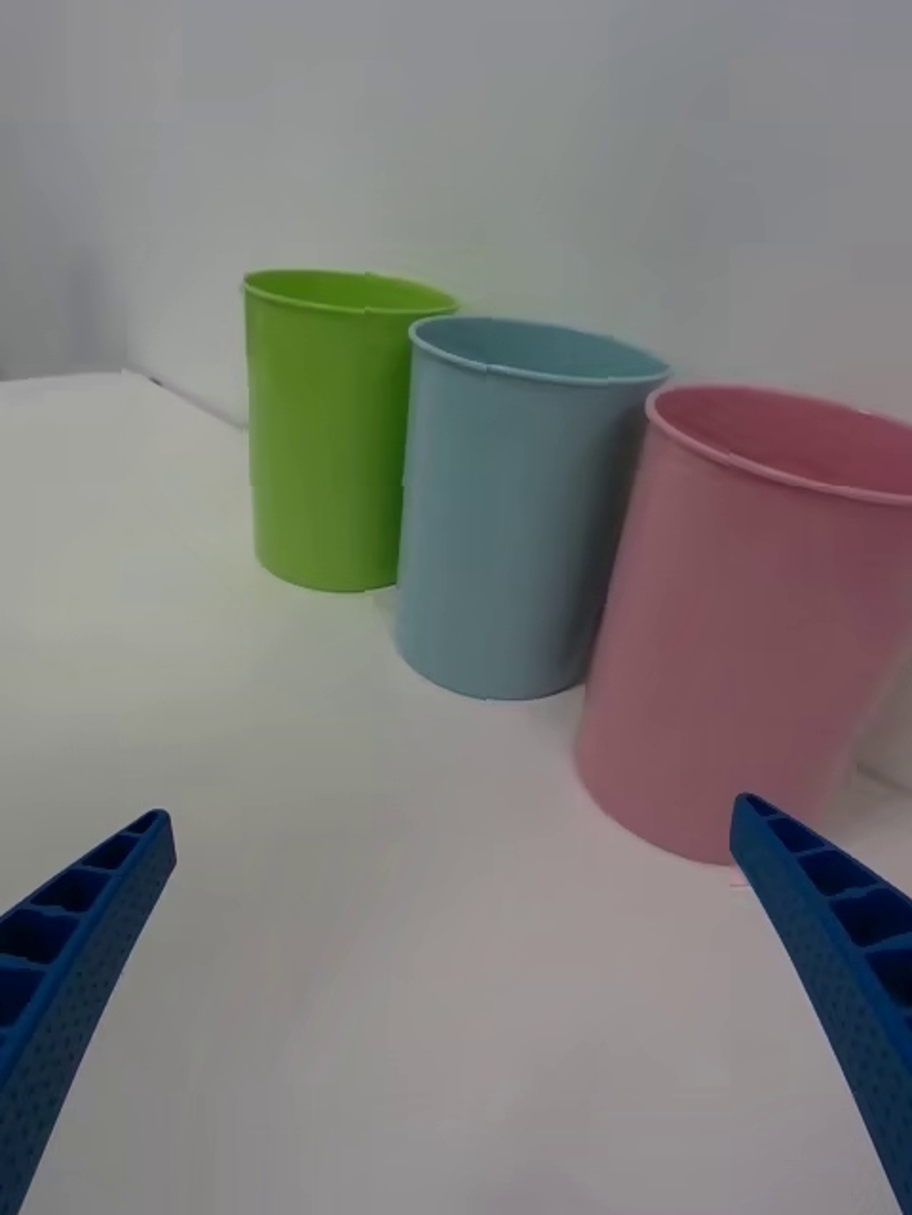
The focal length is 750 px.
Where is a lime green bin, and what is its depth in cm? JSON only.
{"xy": [333, 439], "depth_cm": 54.1}
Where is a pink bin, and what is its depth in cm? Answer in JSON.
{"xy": [762, 627], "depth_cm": 33.4}
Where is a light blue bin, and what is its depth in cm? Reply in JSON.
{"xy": [515, 534], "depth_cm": 44.7}
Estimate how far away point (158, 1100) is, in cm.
27.8
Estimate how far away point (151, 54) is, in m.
0.799
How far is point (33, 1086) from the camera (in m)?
0.086
